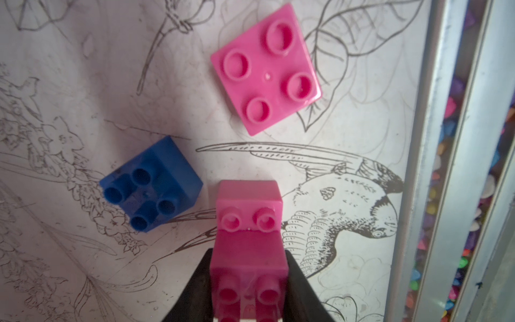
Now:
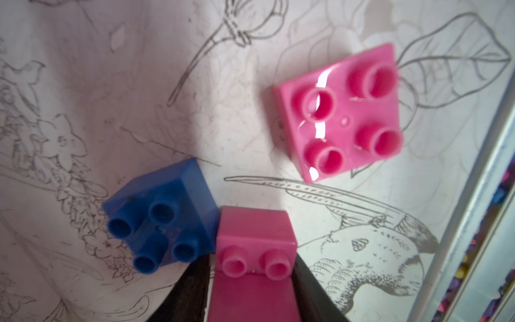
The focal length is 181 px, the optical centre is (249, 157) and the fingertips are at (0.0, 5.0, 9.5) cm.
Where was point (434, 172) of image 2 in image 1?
[380, 114]
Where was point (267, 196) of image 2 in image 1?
[236, 160]
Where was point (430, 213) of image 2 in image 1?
[387, 154]
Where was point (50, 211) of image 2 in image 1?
[65, 200]
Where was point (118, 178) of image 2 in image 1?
[110, 163]
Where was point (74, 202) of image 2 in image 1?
[81, 190]
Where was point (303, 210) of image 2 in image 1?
[270, 168]
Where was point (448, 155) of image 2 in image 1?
[390, 96]
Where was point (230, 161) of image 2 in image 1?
[197, 134]
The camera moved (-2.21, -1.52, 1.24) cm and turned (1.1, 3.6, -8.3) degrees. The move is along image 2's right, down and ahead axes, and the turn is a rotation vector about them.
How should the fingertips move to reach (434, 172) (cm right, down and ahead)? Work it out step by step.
In image 1: (380, 114)
Lens distortion: small
Corrected for the turn = (380, 114) rotated by (-1.1, -3.6, 8.3) degrees = (367, 137)
Disparity in x = 367 - 434 = -67 px
Pixels from centre = 367 - 249 = 118 px
Depth = (focal length * move right - pixels from centre * move ahead) / disparity = (181 * (-2.21) - 118 * 1.24) / (-67) = (-400.01 - 146.32) / (-67) = -546.33 / (-67) = 8.2 cm
Right of the camera = (x - centre x) * depth / focal length = (434 - 249) * 8.2 / 181 = 8.4 cm
Down from the camera = (y - centre y) * depth / focal length = (172 - 157) * 8.2 / 181 = 0.7 cm
From the fingertips = (right, down, depth) - fingertips = (8.4, 0.7, 8.2) - (0.0, 5.0, 9.5) = (8.4, -4.3, -1.3) cm
Between the fingers? no
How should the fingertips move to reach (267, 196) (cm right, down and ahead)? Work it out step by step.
In image 1: (236, 160)
Lens distortion: small
Corrected for the turn = (236, 160) rotated by (-1.1, -3.6, 8.3) degrees = (224, 161)
Disparity in x = 224 - 267 = -43 px
Pixels from centre = 224 - 249 = -25 px
Depth = (focal length * move right - pixels from centre * move ahead) / disparity = (181 * (-2.21) - (-25) * 1.24) / (-43) = (-400.01 - (-31)) / (-43) = -369.01 / (-43) = 8.6 cm
Right of the camera ≈ 0.9 cm
Down from the camera ≈ 1.7 cm
From the fingertips = (right, down, depth) - fingertips = (0.9, 1.7, 8.6) - (0.0, 5.0, 9.5) = (0.9, -3.3, -0.9) cm
Between the fingers? no
